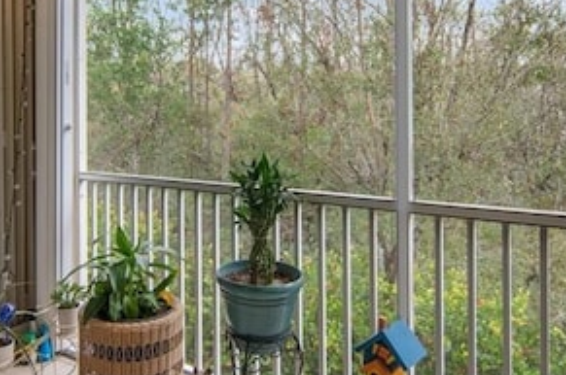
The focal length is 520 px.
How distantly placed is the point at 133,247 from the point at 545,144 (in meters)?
2.00

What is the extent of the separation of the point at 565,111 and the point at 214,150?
6.53 feet

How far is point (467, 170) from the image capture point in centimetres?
293

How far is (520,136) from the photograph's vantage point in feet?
8.94

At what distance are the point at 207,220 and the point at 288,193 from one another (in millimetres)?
952

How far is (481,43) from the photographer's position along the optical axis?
9.14ft

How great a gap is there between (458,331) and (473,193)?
2.75 ft

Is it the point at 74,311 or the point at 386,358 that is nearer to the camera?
the point at 386,358

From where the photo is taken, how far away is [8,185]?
2.84m

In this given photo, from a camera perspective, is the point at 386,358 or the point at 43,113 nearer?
the point at 386,358

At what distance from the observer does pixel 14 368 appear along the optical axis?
2.73m

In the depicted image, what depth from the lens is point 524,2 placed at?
8.68 feet

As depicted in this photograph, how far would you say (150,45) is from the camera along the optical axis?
3530 millimetres

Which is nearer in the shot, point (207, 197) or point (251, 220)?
point (251, 220)

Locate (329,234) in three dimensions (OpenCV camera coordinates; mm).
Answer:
(273, 284, 3431)

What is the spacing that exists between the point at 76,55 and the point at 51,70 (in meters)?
0.20

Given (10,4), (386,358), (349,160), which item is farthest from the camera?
(349,160)

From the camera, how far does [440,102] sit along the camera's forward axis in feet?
9.75

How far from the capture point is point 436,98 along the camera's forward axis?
9.79ft

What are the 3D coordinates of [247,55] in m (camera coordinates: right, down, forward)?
(-0.25, -0.89, 3.38)

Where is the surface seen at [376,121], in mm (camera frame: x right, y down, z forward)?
(543, -416, 3219)

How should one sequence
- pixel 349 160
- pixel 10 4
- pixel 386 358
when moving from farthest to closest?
pixel 349 160 → pixel 10 4 → pixel 386 358

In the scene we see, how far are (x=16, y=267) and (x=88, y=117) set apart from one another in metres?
0.99
